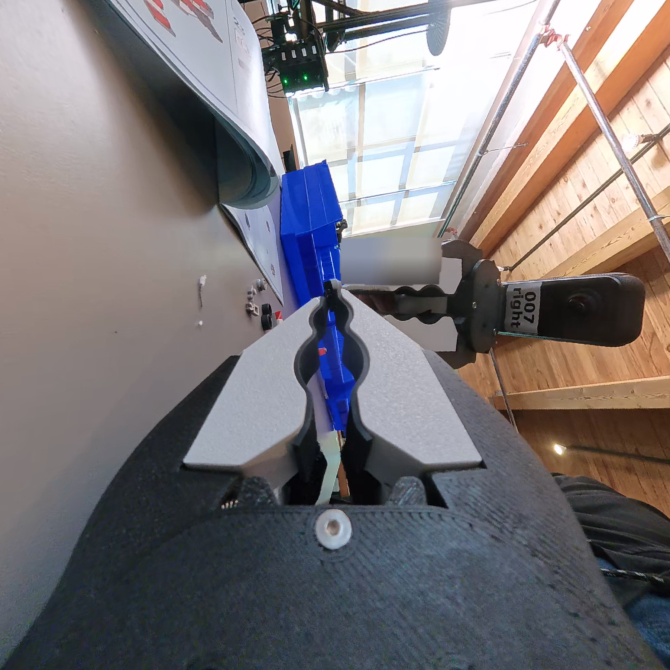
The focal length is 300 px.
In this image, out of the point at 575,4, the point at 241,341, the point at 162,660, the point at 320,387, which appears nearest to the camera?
the point at 162,660

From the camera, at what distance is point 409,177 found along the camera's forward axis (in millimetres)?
3885

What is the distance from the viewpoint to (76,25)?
9.4 cm

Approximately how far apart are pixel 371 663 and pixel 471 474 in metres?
0.036

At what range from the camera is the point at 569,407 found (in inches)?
128.25

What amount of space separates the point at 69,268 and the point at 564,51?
3545 millimetres

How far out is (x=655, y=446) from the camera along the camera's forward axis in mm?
2748

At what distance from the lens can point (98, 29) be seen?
10.4 cm

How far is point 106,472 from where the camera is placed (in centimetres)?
7.9

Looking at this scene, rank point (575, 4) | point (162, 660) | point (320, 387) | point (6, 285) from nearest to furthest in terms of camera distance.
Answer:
point (162, 660)
point (6, 285)
point (320, 387)
point (575, 4)

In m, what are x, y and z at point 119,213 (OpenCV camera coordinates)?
(-0.073, -0.042, 0.100)

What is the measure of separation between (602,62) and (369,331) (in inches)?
141.41

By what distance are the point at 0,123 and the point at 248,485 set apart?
0.097 m

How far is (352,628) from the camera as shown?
4.1 cm

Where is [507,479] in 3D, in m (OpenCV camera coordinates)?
(0.035, 0.029, 0.062)

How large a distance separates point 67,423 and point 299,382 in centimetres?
5.5

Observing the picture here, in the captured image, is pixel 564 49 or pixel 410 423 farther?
pixel 564 49

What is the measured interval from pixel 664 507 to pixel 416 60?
4.533 m

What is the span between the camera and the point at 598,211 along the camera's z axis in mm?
2828

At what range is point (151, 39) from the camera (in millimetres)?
115

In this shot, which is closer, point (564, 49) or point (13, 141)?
point (13, 141)

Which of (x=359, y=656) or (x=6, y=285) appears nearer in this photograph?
(x=359, y=656)

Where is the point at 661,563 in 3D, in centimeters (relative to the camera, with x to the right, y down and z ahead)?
(27.0, 18.9, 25.5)
